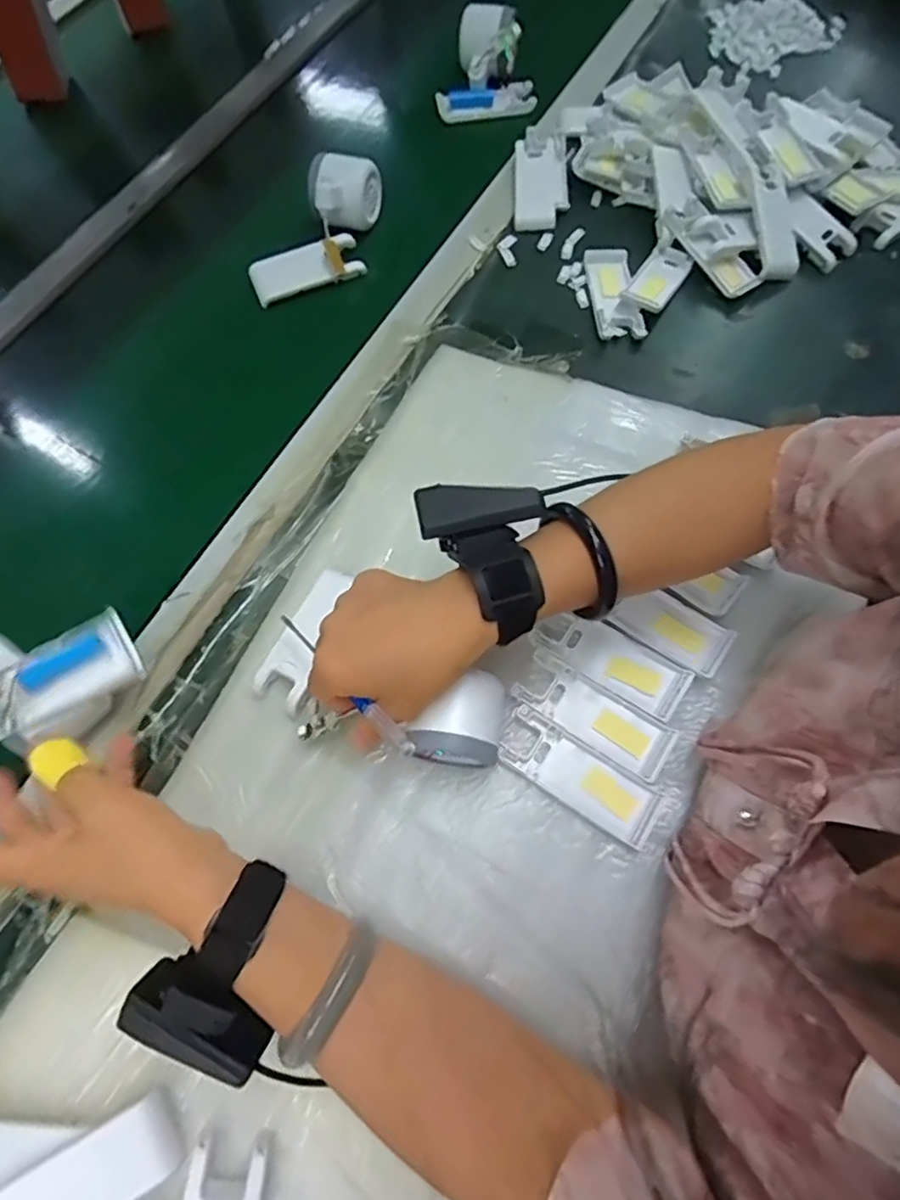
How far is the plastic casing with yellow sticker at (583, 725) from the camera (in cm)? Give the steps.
Edges: (529, 673), (665, 762)
Actual size: about 10.7 cm
Apparent size = sqrt((665 - 529)^2 + (762 - 673)^2) = 163 px
Focal length: about 620 px
Distance = focal length * actual size / apparent size = 620 * 10.7 / 163 = 40.7 cm
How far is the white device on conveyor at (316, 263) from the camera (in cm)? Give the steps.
Edges: (356, 156), (266, 308)
Actual size: about 16.4 cm
Apparent size = sqrt((356 - 266)^2 + (308 - 156)^2) = 177 px
Distance = focal length * actual size / apparent size = 620 * 16.4 / 177 = 57.4 cm
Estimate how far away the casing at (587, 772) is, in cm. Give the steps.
Edges: (506, 726), (650, 825)
Actual size: about 11.2 cm
Apparent size = sqrt((650 - 506)^2 + (825 - 726)^2) = 175 px
Distance = focal length * actual size / apparent size = 620 * 11.2 / 175 = 39.7 cm
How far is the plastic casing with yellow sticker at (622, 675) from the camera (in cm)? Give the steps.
Edges: (542, 621), (682, 700)
Actual size: about 11.0 cm
Apparent size = sqrt((682 - 542)^2 + (700 - 621)^2) = 161 px
Distance = focal length * actual size / apparent size = 620 * 11.0 / 161 = 42.4 cm
